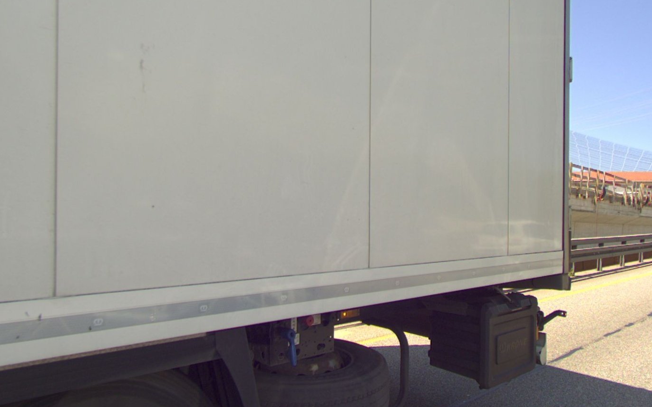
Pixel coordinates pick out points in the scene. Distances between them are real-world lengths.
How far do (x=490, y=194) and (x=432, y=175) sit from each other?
552 mm

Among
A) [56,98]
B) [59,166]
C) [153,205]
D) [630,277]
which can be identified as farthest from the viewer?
[630,277]

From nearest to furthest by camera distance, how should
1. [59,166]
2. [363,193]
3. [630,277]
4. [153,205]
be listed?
[59,166] < [153,205] < [363,193] < [630,277]

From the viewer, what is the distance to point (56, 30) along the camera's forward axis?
3.88 feet

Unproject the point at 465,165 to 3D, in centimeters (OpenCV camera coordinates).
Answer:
(75, -20, 255)

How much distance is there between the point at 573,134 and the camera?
3.39 meters

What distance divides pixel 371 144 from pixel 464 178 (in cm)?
93

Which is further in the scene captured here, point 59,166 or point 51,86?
point 59,166

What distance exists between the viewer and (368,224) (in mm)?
2071

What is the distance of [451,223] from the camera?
248cm

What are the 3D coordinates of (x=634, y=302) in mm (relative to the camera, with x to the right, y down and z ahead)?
(5453, 1691, 8367)

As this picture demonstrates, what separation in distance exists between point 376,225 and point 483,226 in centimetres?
86

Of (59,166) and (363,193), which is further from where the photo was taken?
(363,193)

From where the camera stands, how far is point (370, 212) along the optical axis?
1.79 m

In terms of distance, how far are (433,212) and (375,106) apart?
696 mm

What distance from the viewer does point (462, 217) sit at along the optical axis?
99.1 inches

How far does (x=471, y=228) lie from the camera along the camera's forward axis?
2596 millimetres

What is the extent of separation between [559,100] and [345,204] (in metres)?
2.33

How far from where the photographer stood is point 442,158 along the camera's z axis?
242 cm

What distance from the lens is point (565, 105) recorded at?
3.37 meters

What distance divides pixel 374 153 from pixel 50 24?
1112 mm

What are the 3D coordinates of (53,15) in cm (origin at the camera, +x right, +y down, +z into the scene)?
(-67, -45, 117)
